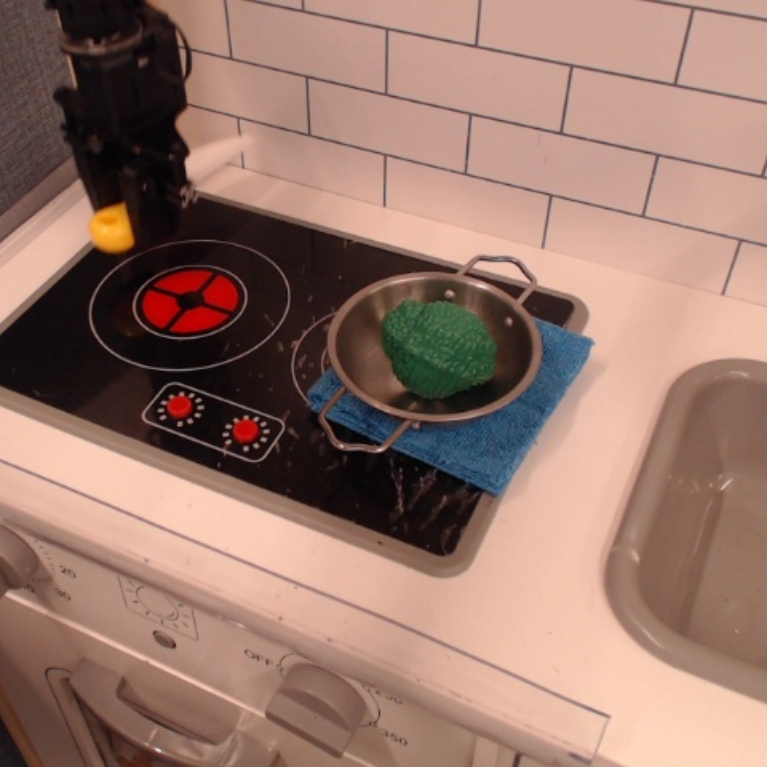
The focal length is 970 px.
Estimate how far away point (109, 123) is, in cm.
48.0
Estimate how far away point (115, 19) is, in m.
0.45
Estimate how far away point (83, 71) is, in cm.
47.1
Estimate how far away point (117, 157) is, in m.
0.50
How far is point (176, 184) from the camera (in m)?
0.48
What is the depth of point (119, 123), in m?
0.48
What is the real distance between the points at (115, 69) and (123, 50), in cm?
1.2
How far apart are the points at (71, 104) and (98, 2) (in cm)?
7.6
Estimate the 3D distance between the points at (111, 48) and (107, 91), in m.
0.02
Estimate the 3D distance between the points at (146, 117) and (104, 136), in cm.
2.3
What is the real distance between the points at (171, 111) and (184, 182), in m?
0.05
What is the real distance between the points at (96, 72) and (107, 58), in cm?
1.1
